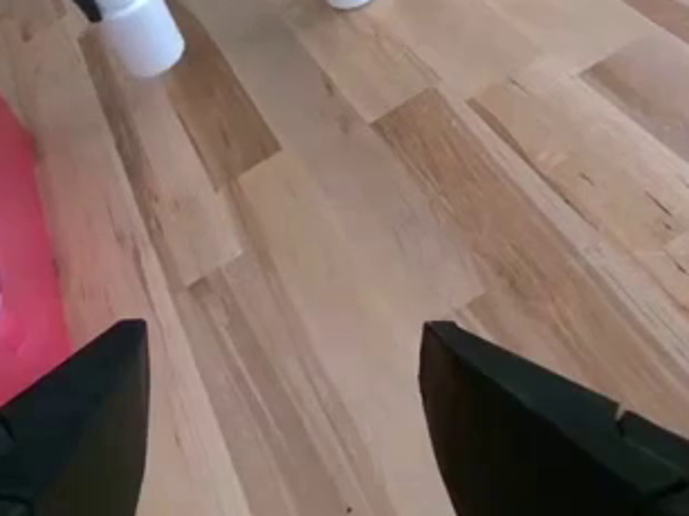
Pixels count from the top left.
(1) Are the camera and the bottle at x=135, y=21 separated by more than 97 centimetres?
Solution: No.
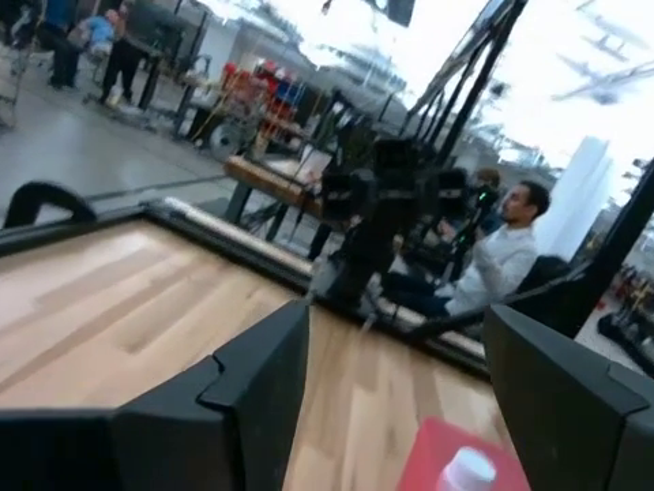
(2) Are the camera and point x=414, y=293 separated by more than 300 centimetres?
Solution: No.
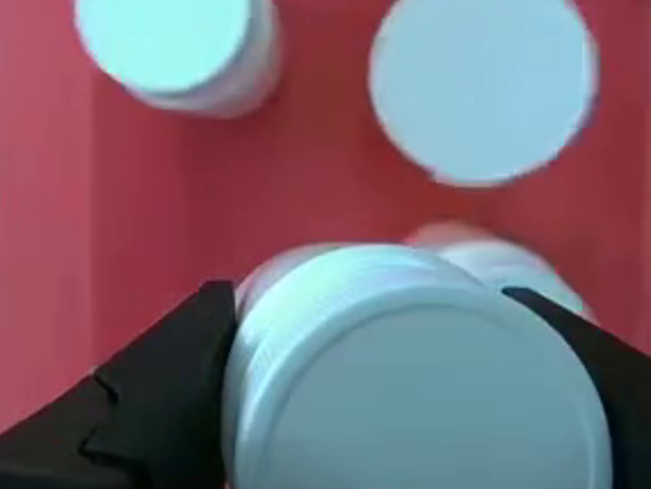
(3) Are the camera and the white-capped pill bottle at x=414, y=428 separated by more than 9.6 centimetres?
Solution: No.
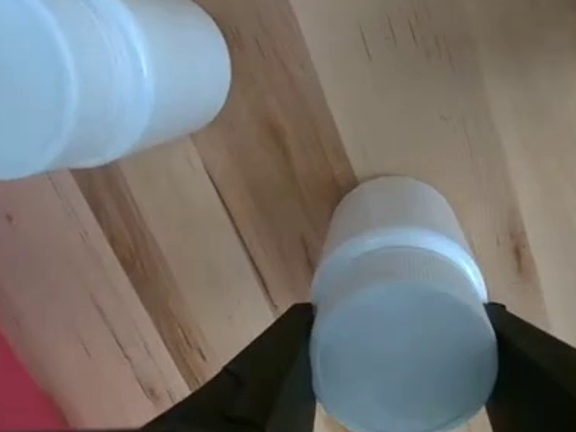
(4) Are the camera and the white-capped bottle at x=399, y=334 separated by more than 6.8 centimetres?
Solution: Yes.
